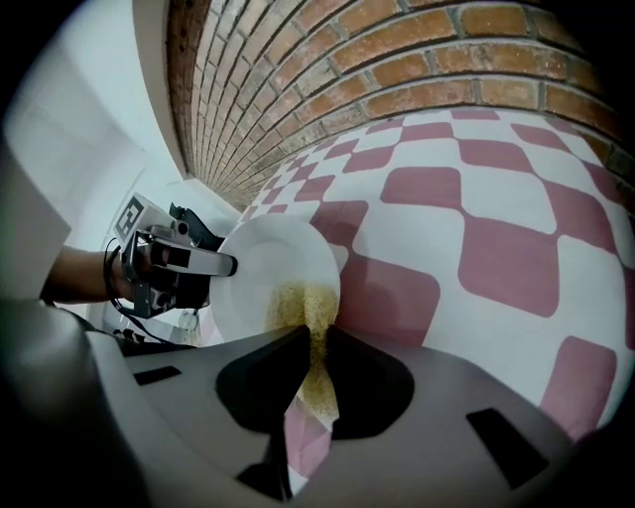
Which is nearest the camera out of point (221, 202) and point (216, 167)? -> Point (216, 167).
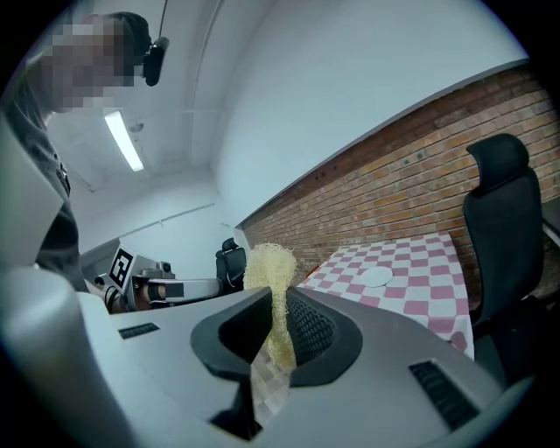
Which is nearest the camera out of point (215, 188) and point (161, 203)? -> Point (161, 203).
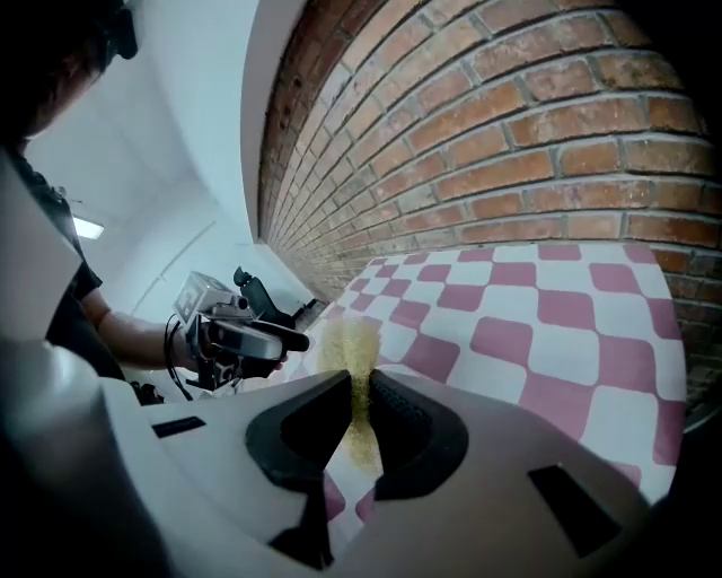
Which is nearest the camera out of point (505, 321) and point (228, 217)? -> Point (505, 321).
